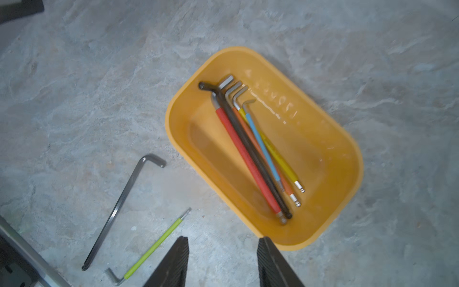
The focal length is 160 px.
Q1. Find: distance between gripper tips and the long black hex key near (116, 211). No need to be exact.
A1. roughly 10in

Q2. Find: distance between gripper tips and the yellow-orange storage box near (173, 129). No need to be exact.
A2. roughly 7in

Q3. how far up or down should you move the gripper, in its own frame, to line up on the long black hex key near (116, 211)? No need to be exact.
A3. 5in down

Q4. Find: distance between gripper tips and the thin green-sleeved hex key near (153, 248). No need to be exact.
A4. roughly 9in

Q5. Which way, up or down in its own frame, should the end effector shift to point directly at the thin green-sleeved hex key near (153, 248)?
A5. down

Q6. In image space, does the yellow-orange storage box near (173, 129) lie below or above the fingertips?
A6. above

